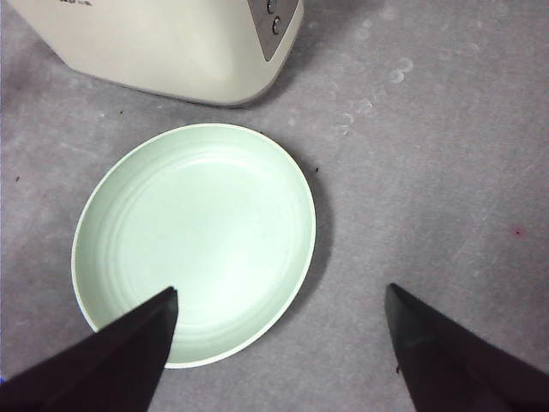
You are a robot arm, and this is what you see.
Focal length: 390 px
<question>What is the distance between the camera and point (297, 275) in inches?</question>
<answer>11.0</answer>
<question>the depth at point (217, 202) in inches?</question>
<answer>13.3</answer>
<question>how far away is point (122, 58) from the camera in this shot
Use inches.</question>
<answer>13.4</answer>
<question>From this vantage point, how far off is point (449, 181) in inches?</question>
<answer>12.3</answer>
<question>Estimate the distance between the camera and point (21, 256). Use inches.</question>
<answer>13.9</answer>
<question>Under 7 in from the camera, point (142, 255)? True or false?</question>
<answer>False.</answer>
<question>Estimate the distance that separates point (21, 256) and point (297, 275). Use inches.</question>
<answer>10.2</answer>
<question>Tell me the distance from the camera to point (41, 305). Use inches.</question>
<answer>13.0</answer>
